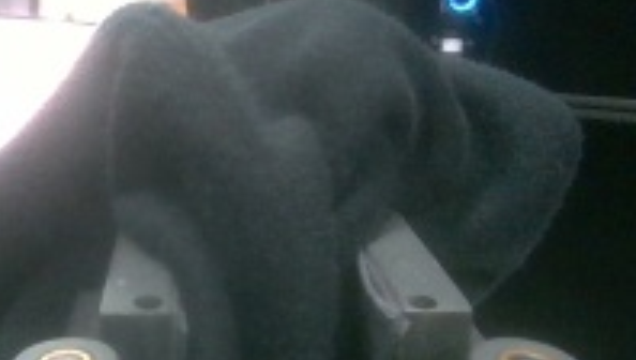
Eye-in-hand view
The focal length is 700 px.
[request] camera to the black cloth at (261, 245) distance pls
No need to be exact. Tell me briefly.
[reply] The black cloth at (261, 245) lies at roughly 85 mm from the camera.
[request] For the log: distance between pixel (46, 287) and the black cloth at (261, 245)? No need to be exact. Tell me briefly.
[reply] Measured in 3D, the distance from pixel (46, 287) to the black cloth at (261, 245) is 34 mm.
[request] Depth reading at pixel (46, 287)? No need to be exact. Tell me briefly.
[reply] From where the picture was taken, pixel (46, 287) is about 95 mm away.
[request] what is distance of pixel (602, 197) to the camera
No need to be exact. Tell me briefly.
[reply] The estimated depth of pixel (602, 197) from the camera is 1363 mm.
